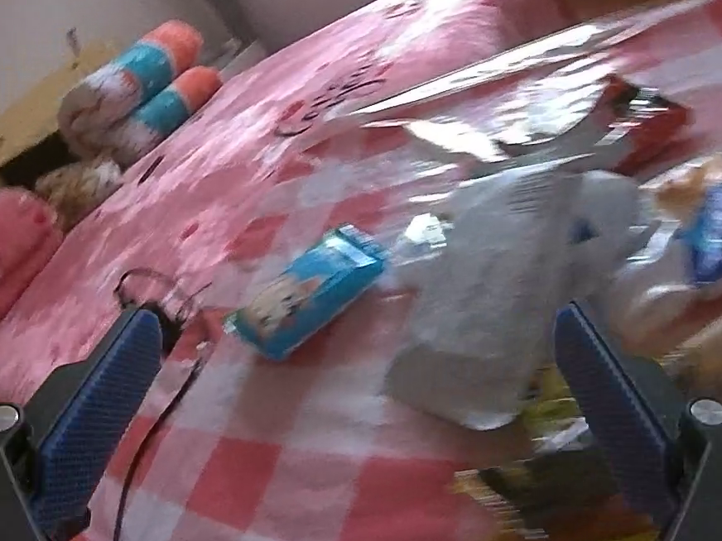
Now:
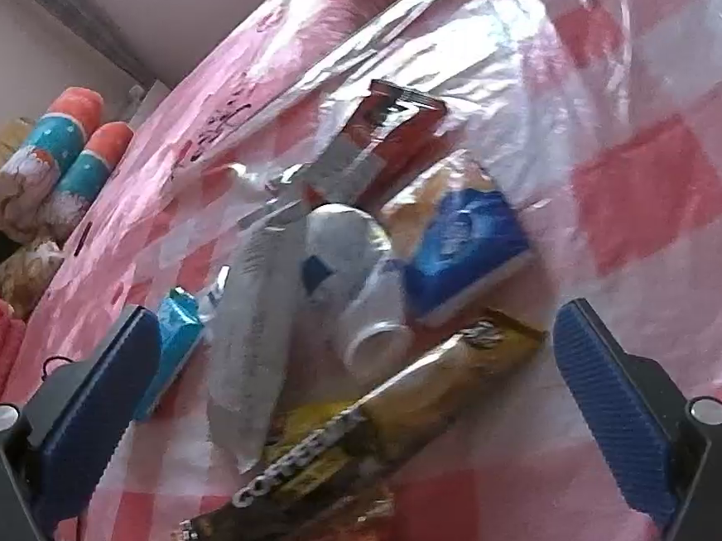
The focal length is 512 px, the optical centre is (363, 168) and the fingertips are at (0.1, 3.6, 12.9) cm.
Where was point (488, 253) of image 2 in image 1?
out of view
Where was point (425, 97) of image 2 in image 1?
[667, 101]
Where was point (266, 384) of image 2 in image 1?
[536, 330]
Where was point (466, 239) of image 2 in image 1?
out of view
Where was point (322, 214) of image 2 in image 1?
[595, 177]
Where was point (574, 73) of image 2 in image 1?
out of view
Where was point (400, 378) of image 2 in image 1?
[714, 331]
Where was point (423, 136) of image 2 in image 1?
[672, 133]
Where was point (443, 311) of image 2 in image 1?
[721, 283]
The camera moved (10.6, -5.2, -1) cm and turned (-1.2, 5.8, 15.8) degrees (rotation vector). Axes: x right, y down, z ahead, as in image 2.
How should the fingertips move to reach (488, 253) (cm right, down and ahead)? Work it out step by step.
Same point in image 1: out of view, so can't triangulate
Depth ~ 19.2 cm
Right of the camera ~ 4.9 cm
Down from the camera ~ 3.3 cm
From the fingertips = (right, down, depth) - fingertips = (4.9, 3.3, 19.2) - (0.1, 3.6, 12.9) = (4.8, -0.3, 6.3) cm
Would closing now pinch that exact spot? no
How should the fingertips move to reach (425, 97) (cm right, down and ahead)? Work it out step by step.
Same point in image 1: (667, 101)
Lens distortion: too large to triangulate
Depth ~ 29.4 cm
Right of the camera = (x - centre x) * depth / focal length = (425 - 363) * 29.4 / 512 = 3.6 cm
Down from the camera = (y - centre y) * depth / focal length = (97 - 168) * 29.4 / 512 = -4.1 cm
From the fingertips = (right, down, depth) - fingertips = (3.6, -4.1, 29.4) - (0.1, 3.6, 12.9) = (3.5, -7.7, 16.5) cm
Would closing now pinch that exact spot? no
